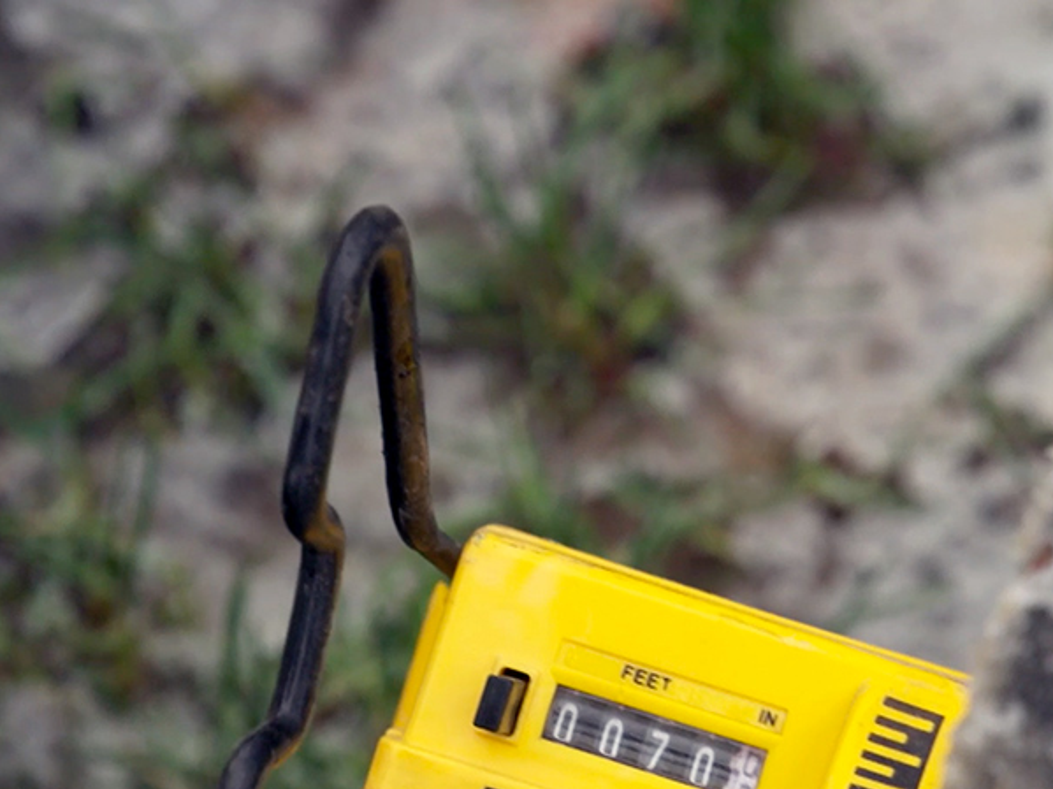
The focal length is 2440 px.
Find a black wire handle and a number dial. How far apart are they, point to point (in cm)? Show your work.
Black wire handle: at (317, 566), depth ≈ 38.9 cm
Number dial: at (654, 744), depth ≈ 40.1 cm
Difference in the image plane ≈ 6.2 cm
Depth difference = 40.1 − 38.9 = 1.2 cm
Distance = √(difference in the image plane² + depth difference²) = √(6.2² + 1.2²) = 6.3 cm
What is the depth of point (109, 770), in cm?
59.1
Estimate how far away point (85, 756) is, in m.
0.590
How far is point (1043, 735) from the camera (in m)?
0.312
